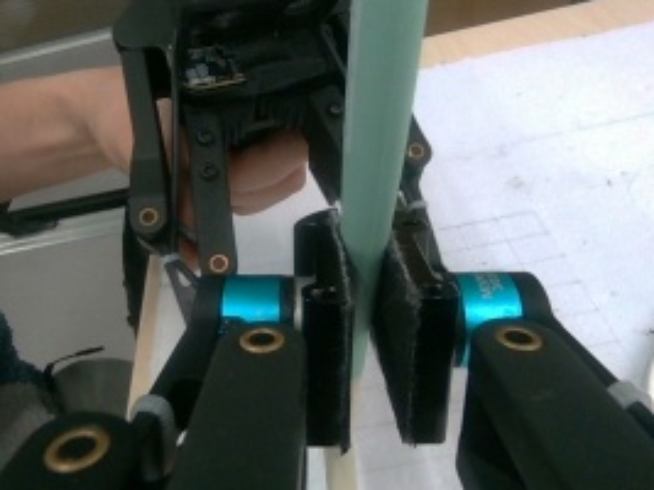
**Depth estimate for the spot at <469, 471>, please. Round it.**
3 in.

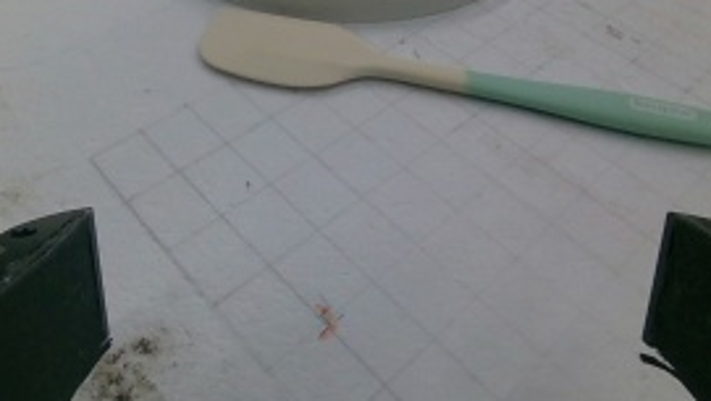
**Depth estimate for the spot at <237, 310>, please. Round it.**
6 in.

